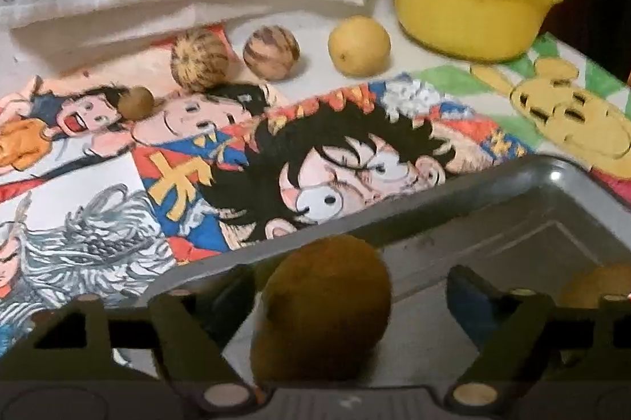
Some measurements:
Prompt: For the yellow round fruit seen at <358, 43>, is its width over 9 centimeters?
Response: no

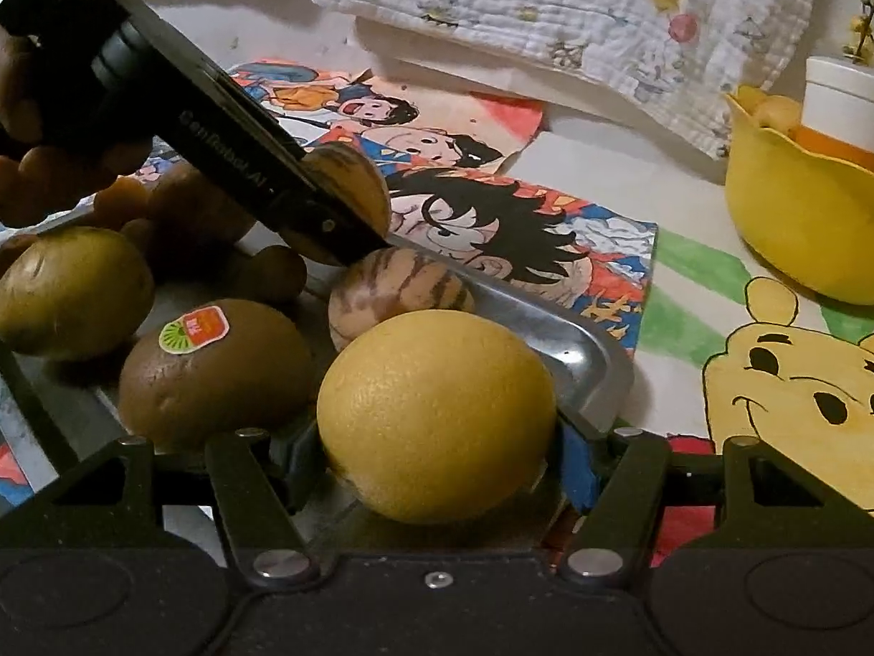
Prompt: For the yellow lemon-like fruit seen at <439, 408>, is its width over 3 centimeters?
Response: yes

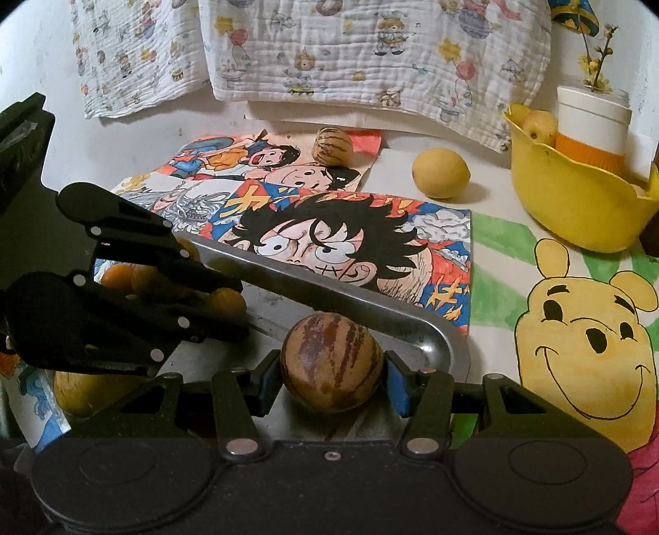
Prompt: For the striped melon seen at <333, 359>, is its width over 7 centimeters?
Response: no

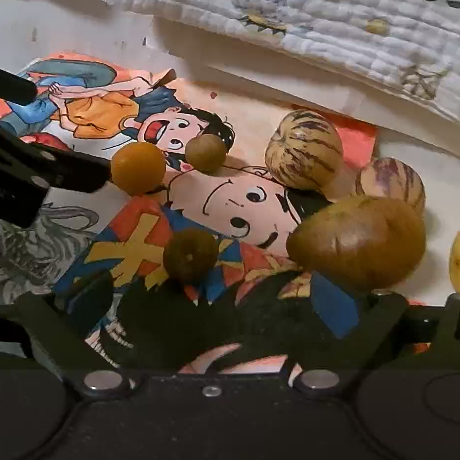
Prompt: For the small brown fruit seen at <189, 257>, is its width over 6 centimeters?
Response: no

